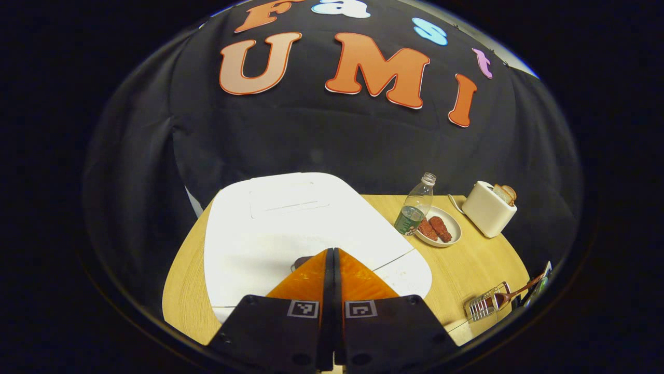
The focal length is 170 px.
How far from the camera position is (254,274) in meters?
0.138

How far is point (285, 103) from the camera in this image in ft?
1.516

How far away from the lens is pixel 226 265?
0.450 feet

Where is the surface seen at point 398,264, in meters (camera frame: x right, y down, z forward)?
(0.067, 0.086, 0.142)

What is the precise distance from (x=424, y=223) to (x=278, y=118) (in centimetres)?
60.5

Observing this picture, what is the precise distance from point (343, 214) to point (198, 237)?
16.47 inches

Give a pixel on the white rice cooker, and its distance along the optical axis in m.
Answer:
(290, 229), 0.202 m

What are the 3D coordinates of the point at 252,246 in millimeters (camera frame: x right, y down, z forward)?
(-94, 77, 172)

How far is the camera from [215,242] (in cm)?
15.7

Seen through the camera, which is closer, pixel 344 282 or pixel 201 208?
pixel 344 282

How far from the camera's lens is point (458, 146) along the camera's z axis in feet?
1.838

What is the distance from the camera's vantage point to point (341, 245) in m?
0.182

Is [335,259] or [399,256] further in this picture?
[399,256]

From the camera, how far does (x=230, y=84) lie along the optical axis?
1.300 ft

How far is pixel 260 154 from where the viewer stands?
1.871 ft

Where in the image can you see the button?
(299, 262)

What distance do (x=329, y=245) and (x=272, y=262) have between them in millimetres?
70

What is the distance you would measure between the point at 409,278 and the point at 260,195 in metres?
0.237

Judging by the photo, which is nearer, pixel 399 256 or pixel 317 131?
pixel 399 256
